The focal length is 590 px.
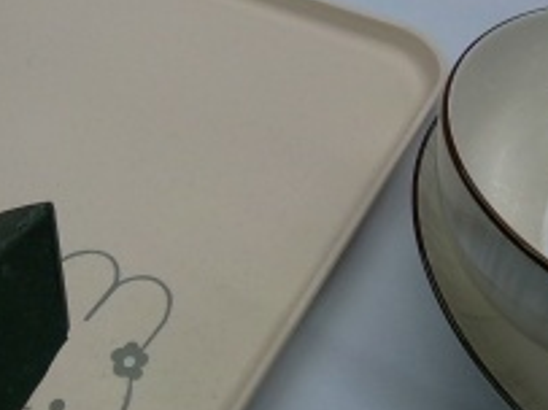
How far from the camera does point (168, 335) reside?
18.5 cm

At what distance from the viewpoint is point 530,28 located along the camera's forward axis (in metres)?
0.171

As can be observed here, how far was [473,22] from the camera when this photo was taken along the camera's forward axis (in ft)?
0.926

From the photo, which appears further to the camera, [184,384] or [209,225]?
[209,225]

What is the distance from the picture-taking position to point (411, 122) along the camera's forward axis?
0.766ft

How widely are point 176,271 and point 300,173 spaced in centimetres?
6.0

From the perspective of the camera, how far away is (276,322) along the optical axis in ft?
0.609

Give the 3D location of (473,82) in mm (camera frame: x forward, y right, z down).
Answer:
(164, 57, -35)

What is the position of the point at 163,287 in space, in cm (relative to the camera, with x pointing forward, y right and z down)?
(19.6, -3.6, 2.7)

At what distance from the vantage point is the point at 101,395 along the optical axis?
6.88 inches

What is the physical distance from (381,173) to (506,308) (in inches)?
3.16

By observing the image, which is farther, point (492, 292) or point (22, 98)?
point (22, 98)

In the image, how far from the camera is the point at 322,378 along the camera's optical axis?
17.6cm

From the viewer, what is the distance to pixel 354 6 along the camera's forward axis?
293 mm

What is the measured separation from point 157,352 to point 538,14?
0.154m

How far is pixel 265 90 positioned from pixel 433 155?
0.312ft

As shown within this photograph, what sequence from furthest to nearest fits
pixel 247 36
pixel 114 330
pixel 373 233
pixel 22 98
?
pixel 247 36 → pixel 22 98 → pixel 373 233 → pixel 114 330

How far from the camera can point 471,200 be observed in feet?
0.430

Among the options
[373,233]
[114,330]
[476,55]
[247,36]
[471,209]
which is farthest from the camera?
[247,36]

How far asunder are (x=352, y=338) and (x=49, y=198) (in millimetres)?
122

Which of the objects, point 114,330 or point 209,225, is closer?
point 114,330

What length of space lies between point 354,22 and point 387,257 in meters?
0.128

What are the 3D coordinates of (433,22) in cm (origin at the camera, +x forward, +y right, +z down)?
(28.2, 7.9, -9.0)
